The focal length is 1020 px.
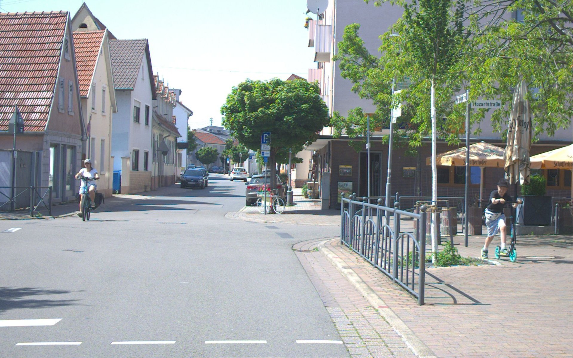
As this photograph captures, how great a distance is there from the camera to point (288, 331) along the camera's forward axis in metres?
9.21

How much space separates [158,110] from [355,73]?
1267 inches

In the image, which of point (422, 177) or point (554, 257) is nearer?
point (554, 257)

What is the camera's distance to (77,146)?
136ft

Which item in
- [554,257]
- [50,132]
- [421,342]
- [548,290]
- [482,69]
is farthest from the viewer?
[50,132]

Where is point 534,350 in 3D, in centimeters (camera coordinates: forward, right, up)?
(810, 198, -138)

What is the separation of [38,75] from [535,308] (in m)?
31.5

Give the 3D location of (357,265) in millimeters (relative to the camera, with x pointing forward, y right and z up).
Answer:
(15488, 1111, -1358)

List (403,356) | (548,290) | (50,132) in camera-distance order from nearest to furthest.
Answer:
(403,356) < (548,290) < (50,132)

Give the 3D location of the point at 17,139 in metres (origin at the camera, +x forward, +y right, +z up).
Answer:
(37.91, -9.92, 1.34)

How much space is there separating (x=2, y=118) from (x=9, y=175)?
5.53 m

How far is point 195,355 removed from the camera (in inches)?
314

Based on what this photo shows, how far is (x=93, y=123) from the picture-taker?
1732 inches

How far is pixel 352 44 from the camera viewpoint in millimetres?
35291

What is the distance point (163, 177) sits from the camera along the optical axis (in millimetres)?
67670

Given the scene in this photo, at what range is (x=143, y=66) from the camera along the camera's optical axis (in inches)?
2307

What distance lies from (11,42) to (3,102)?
10.2ft

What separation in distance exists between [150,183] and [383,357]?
54345 millimetres

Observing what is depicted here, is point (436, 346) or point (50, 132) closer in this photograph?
point (436, 346)

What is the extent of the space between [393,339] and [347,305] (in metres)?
2.74

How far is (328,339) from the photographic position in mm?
8691

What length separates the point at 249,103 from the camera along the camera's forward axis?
124 ft

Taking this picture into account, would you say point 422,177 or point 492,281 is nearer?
point 492,281
